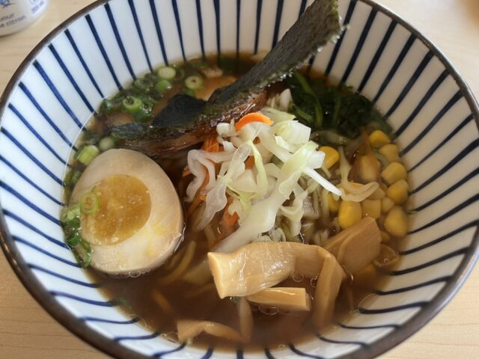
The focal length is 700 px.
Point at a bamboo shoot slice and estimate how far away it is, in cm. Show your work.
Pixel: (263, 265)
Edge pixels: (212, 274), (329, 255)
Apparent size = √((329 - 212)² + (274 - 255)²) = 119 px
True size ≈ 4.5 cm
Distance from the camera = focal length × true size / apparent size = 700 × 4.5 / 119 = 26.5 cm
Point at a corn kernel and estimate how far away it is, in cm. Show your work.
Pixel: (396, 222)
Edge pixels: (394, 206), (397, 236)
Apparent size = √((397 - 394)² + (236 - 206)²) = 30 px
True size ≈ 1.3 cm
Distance from the camera = focal length × true size / apparent size = 700 × 1.3 / 30 = 30.3 cm
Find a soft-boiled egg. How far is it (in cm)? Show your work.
Pixel: (129, 213)
Edge pixels: (115, 149), (142, 271)
Apparent size = √((142 - 115)² + (271 - 149)²) = 125 px
True size ≈ 5.1 cm
Distance from the camera = focal length × true size / apparent size = 700 × 5.1 / 125 = 28.6 cm
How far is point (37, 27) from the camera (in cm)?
35.0
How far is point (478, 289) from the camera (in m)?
0.279
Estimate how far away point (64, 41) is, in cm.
29.2
